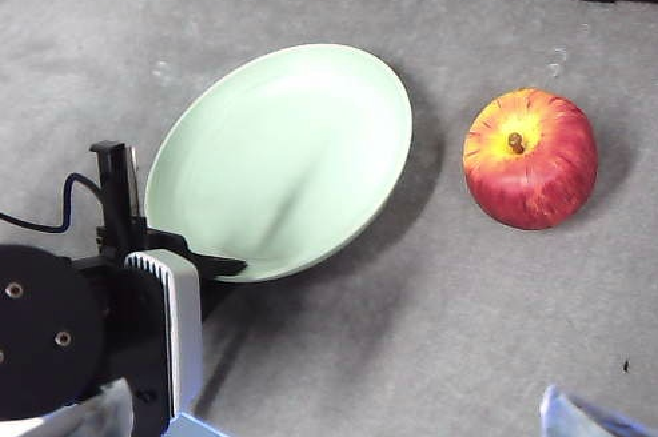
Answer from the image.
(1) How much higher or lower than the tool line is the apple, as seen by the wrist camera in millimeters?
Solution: 23 mm up.
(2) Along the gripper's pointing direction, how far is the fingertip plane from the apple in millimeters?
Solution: ~196 mm.
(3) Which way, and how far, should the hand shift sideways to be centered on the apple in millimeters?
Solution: 97 mm right.
